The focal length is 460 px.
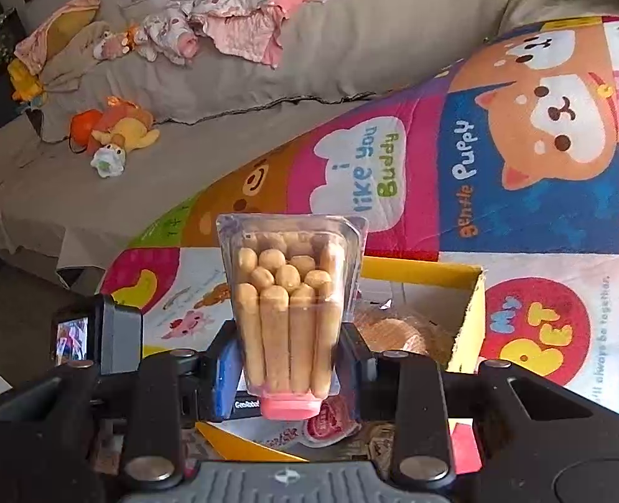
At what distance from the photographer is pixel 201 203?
710mm

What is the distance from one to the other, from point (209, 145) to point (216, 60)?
12.18 inches

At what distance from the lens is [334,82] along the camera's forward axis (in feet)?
3.933

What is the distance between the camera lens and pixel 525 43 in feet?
1.719

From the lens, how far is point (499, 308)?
41.2 centimetres

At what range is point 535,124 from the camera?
1.386 ft

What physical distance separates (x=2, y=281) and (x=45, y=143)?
2.417ft

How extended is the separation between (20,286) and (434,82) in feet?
6.732

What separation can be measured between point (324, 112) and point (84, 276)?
836 mm

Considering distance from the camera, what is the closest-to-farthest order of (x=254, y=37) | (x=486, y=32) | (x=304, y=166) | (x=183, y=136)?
(x=304, y=166) → (x=486, y=32) → (x=254, y=37) → (x=183, y=136)

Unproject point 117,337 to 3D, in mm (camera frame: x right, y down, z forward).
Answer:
(-112, 52, 254)

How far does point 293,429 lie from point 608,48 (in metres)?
0.504

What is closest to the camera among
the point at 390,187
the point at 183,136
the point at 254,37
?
the point at 390,187

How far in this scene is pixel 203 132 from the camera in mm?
1377

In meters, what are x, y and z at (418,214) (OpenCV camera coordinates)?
(0.120, -0.039, 0.501)

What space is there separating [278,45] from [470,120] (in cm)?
91.1

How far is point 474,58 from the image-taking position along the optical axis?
559 mm

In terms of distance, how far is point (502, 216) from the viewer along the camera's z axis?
17.64 inches

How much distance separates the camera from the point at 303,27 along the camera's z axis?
3.788 ft

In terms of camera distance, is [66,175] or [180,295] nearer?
[180,295]

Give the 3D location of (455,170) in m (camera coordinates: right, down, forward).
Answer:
(0.155, -0.084, 0.472)

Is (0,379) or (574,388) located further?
(0,379)
